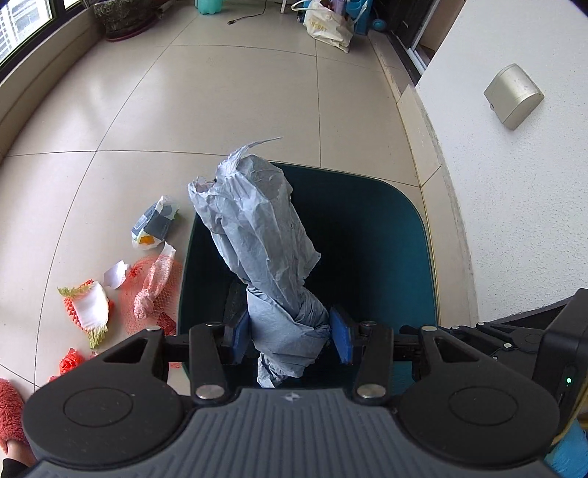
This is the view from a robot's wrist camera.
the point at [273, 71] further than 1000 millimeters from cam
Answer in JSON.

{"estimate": false}

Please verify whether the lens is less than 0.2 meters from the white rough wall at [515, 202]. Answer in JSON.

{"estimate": false}

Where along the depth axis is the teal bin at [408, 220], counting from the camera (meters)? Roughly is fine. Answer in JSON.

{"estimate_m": 0.27}

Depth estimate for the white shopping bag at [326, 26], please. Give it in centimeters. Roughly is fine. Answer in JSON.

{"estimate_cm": 87}

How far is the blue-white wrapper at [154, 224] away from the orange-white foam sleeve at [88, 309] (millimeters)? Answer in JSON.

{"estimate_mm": 217}

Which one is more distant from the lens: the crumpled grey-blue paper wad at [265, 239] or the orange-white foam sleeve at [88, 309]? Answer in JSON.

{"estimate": "orange-white foam sleeve"}

